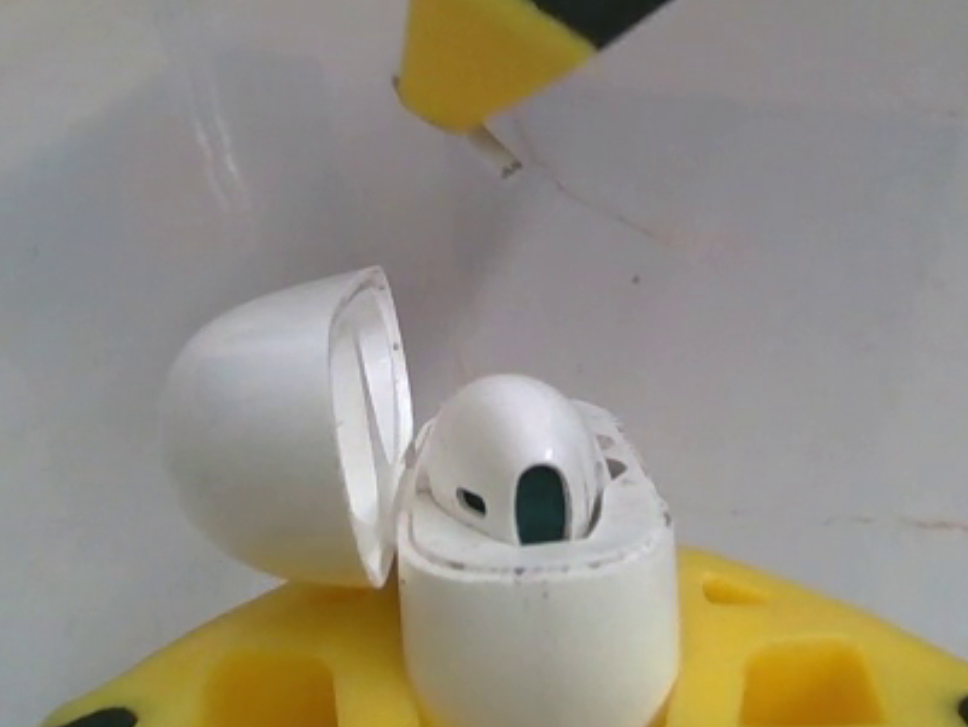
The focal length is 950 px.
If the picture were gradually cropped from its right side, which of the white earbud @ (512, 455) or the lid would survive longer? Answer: The lid
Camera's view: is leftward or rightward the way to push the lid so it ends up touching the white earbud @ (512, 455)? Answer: Rightward
